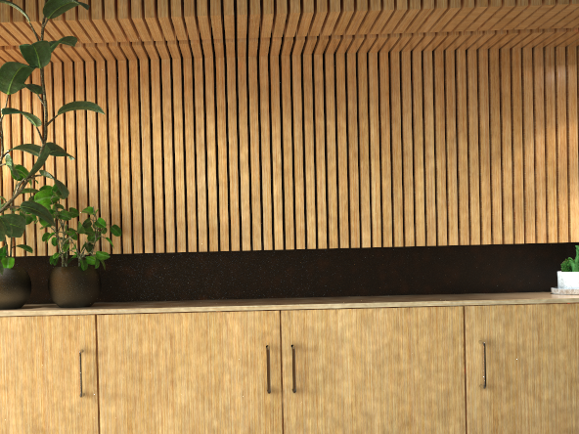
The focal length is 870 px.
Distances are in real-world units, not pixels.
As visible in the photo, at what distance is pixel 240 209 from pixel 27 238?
63.0 inches

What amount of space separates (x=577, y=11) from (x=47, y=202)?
145 inches

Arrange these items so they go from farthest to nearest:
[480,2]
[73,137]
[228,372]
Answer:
[73,137], [228,372], [480,2]

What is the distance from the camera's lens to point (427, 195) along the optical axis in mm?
6480

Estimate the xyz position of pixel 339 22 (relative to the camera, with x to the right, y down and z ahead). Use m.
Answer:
(0.31, -1.22, 5.61)

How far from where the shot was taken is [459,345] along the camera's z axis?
230 inches

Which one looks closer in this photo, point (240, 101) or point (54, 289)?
point (54, 289)

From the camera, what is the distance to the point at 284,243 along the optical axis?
6.61 meters

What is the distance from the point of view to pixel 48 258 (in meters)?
6.50

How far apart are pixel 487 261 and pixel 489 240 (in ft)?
0.84

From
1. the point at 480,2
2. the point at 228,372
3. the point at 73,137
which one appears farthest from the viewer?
the point at 73,137

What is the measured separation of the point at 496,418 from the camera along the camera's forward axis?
583cm

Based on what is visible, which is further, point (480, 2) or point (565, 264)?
point (565, 264)

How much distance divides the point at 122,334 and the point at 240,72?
6.95ft

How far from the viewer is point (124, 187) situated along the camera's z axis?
6.35m

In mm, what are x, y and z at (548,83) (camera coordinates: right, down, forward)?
(1871, -963, 6562)

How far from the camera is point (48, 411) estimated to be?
5.66m

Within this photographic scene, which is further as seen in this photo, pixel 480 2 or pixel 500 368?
pixel 500 368

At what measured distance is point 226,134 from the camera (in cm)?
661

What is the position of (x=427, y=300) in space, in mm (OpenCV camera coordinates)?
(929, 567, 5924)

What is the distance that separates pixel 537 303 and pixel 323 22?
2333 mm

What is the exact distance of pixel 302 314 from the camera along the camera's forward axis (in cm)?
579

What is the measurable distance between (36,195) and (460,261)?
3173mm
